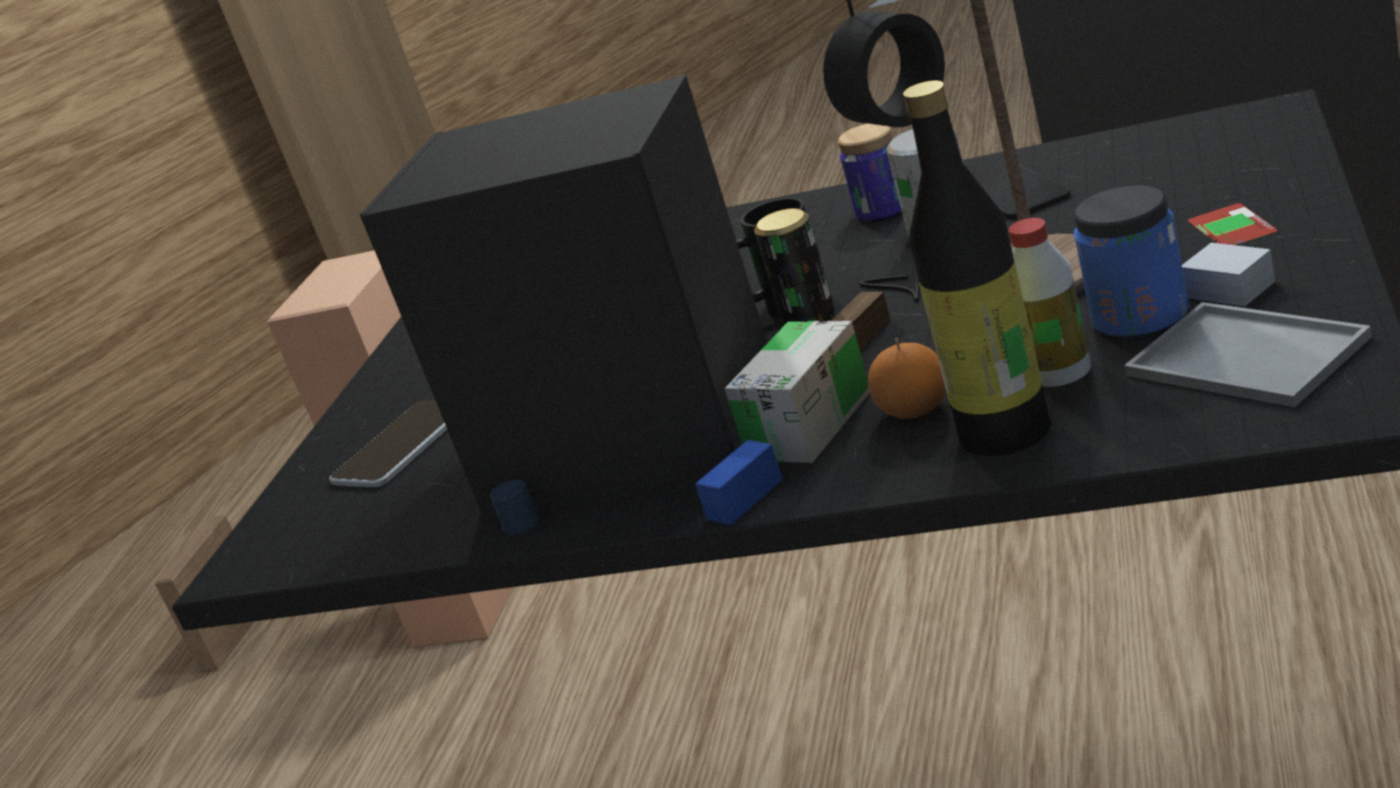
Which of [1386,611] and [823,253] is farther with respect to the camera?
[1386,611]

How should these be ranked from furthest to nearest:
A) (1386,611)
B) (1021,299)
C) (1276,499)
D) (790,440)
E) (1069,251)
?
(1276,499) → (1386,611) → (1069,251) → (790,440) → (1021,299)

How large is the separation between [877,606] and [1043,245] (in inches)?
52.88

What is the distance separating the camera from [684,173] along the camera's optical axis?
140.8cm

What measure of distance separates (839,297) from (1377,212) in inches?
53.58

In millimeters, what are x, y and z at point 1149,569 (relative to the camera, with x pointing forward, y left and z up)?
(2498, -684, -267)

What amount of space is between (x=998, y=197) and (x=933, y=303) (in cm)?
53.7

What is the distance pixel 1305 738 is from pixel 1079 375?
0.947m

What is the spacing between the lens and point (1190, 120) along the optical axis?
183.7cm

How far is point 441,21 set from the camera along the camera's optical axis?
435.2cm

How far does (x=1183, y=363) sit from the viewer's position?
1362mm

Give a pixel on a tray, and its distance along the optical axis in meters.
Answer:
(1249, 353), 1.345 meters

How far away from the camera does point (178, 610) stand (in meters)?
1.512

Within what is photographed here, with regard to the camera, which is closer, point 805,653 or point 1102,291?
point 1102,291

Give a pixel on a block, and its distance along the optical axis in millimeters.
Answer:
(866,315), 1570 millimeters

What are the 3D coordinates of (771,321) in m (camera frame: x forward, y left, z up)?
(1.684, -0.073, 0.074)

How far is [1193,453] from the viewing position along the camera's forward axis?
1.245m

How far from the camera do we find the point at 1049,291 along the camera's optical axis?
1357 mm

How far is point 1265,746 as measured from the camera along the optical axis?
2101 millimetres
